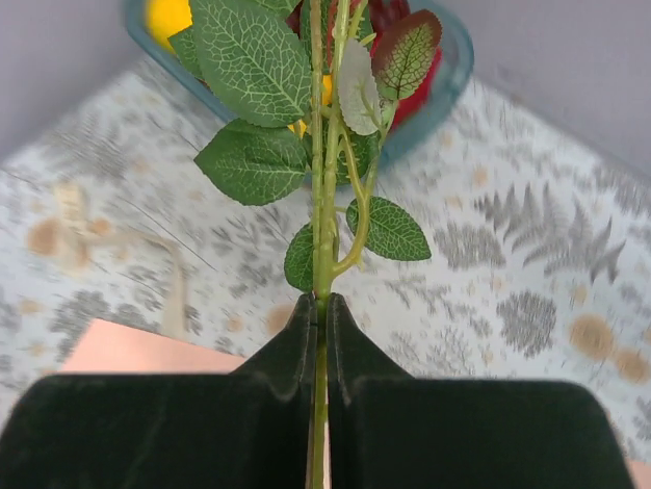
Report the depth value at point (5, 112). Answer in centimeters.
Answer:
About 49.1 cm.
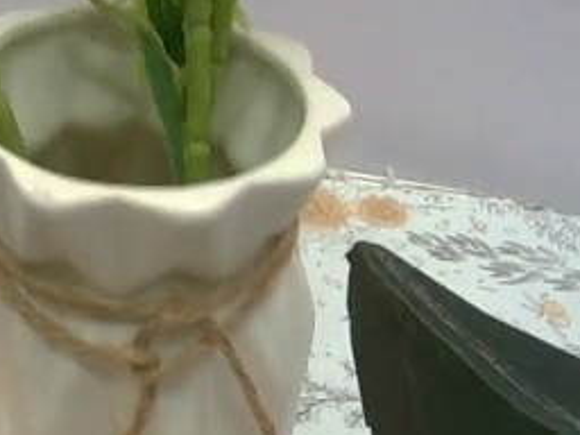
Report the depth value at point (399, 220). Answer in centimeters.
Answer:
About 52.9 cm.
